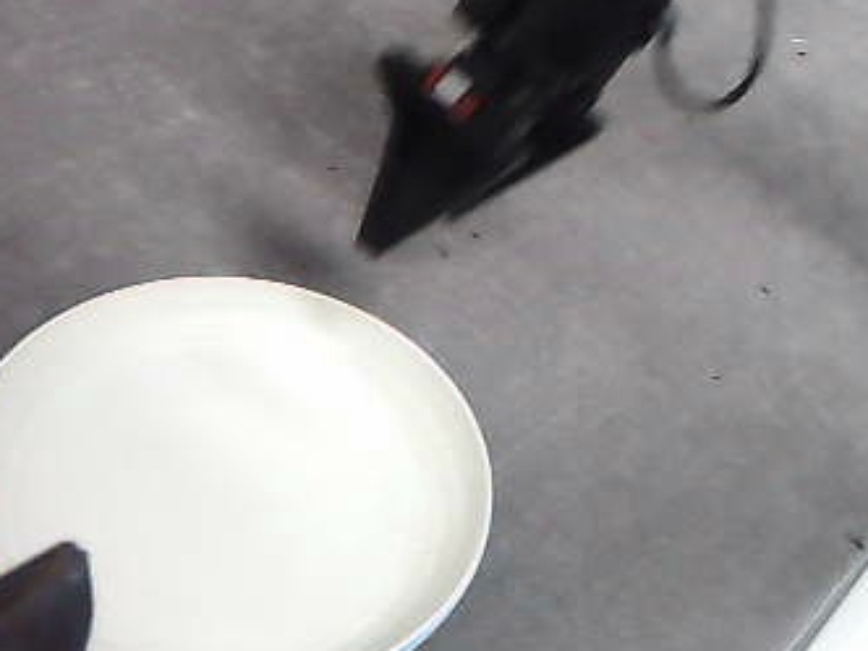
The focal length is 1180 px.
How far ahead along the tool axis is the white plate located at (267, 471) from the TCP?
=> The white plate located at (267, 471) is 33.8 centimeters ahead.
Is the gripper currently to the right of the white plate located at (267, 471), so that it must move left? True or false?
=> True.
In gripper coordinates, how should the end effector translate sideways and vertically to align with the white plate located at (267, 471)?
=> To line the gripper up with the white plate located at (267, 471) in its own frame, it should move 11.4 centimeters left and 18.0 centimeters down.
